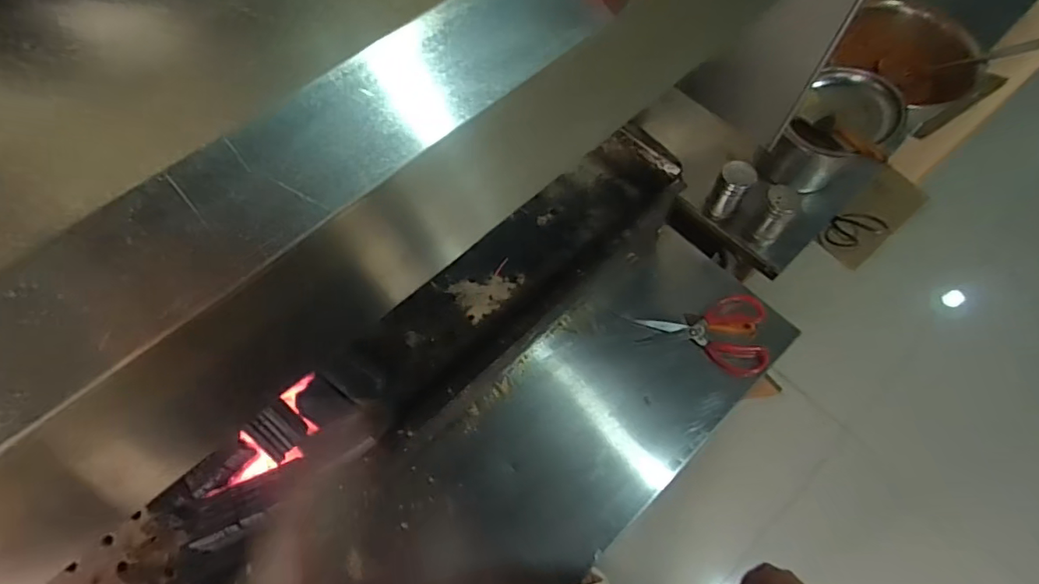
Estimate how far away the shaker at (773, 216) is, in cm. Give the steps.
Edges: (787, 186), (764, 248)
True span ~ 9.9 cm
Span in pixels = sqrt((787 - 764)**2 + (248 - 186)**2) = 66 px
Focal length ~ 550 px
Distance = focal length * true span / span in pixels = 550 * 9.9 / 66 = 82.5 cm
